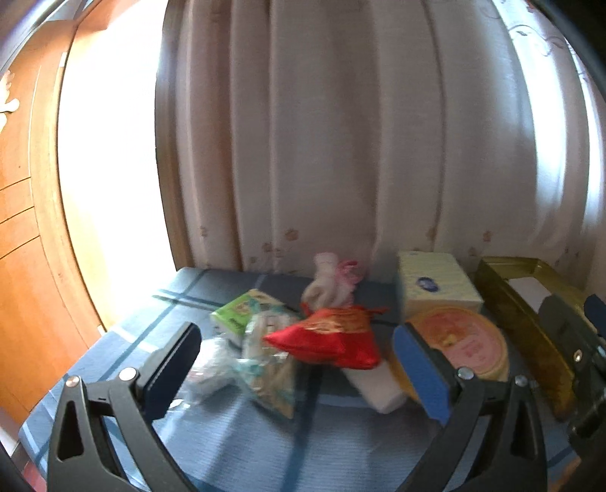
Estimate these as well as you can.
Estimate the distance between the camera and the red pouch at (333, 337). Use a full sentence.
From where the picture was taken, the red pouch at (333, 337) is about 14.8 cm away.
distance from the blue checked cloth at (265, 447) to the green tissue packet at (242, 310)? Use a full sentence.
The segment joining the blue checked cloth at (265, 447) and the green tissue packet at (242, 310) has a length of 14.8 cm.
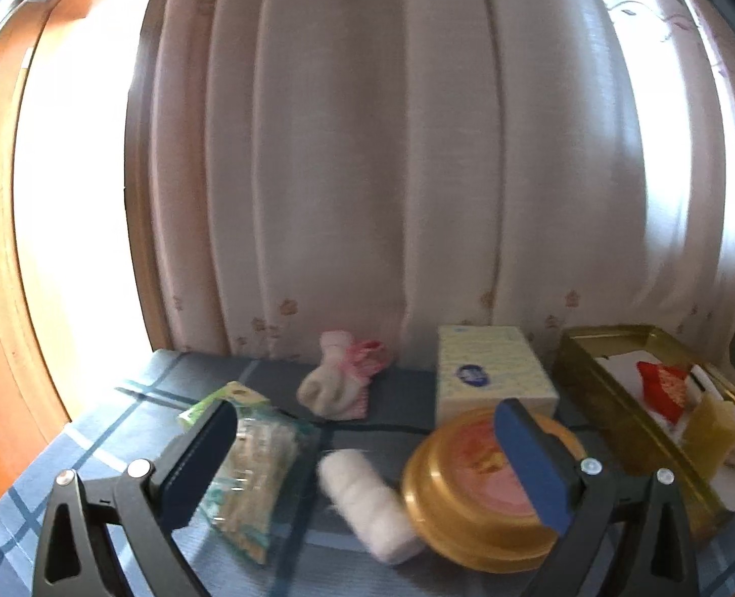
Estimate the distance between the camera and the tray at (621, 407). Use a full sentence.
From where the picture was taken, the tray at (621, 407) is about 18.2 cm away.
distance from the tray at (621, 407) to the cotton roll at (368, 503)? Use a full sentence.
The segment joining the tray at (621, 407) and the cotton roll at (368, 503) has a length of 21.9 cm.
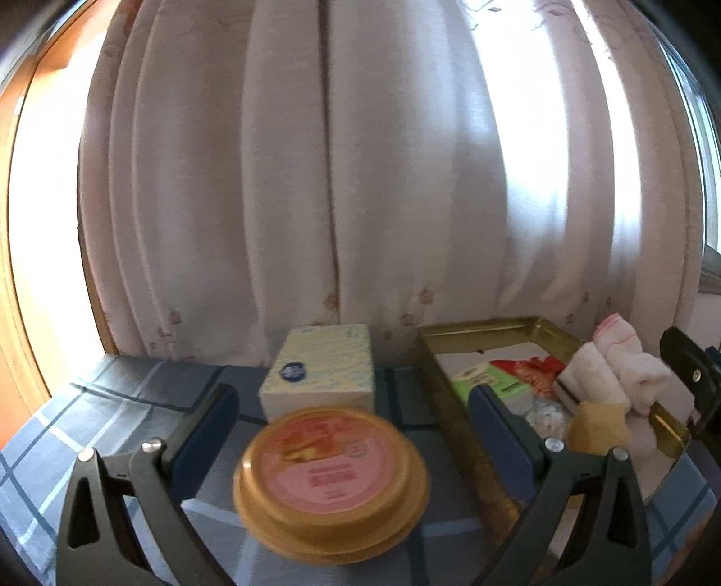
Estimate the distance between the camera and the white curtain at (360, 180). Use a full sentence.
From where the picture was taken, the white curtain at (360, 180) is about 25.2 cm away.
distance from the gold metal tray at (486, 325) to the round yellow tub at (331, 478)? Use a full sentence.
The segment joining the gold metal tray at (486, 325) and the round yellow tub at (331, 478) has a length of 27.6 cm.
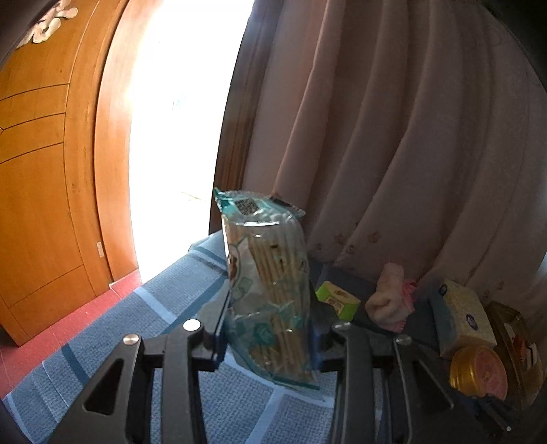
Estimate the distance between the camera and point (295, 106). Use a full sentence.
From where the picture was taken, point (295, 106) is about 25.8 cm away.
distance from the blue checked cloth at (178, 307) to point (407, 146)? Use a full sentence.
The segment joining the blue checked cloth at (178, 307) and point (407, 146) has a length of 29.1 cm.
